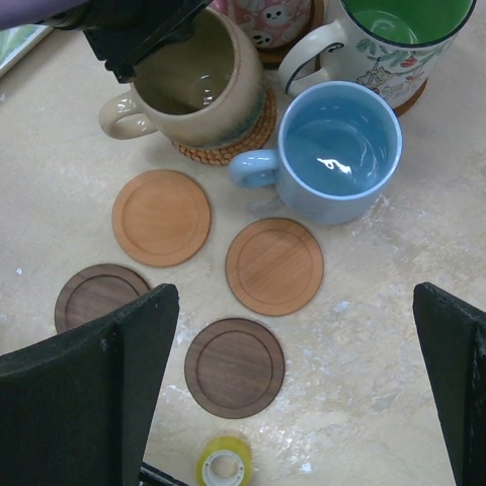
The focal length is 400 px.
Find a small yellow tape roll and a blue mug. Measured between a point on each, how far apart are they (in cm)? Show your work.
Small yellow tape roll: pixel (227, 450), depth ≈ 34.2 cm
Blue mug: pixel (335, 159), depth ≈ 37.3 cm
Difference across the image ≈ 27.5 cm
Depth difference = 37.3 - 34.2 = 3.1 cm
Distance = √(difference across the image² + depth difference²) = √(27.5² + 3.1²) = 27.7 cm
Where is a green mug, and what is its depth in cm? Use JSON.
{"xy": [385, 46], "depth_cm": 26.7}
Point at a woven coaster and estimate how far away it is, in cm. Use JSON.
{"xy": [254, 141], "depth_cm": 38.0}
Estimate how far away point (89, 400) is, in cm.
8.7
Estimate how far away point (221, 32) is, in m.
0.305
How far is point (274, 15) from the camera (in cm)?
32.4
